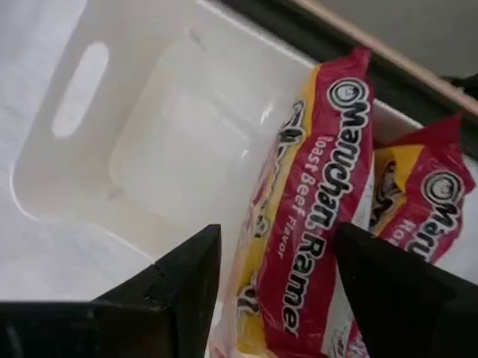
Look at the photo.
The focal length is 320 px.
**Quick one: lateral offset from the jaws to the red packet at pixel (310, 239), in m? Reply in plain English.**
0.010 metres to the right to line up with the red packet at pixel (310, 239).

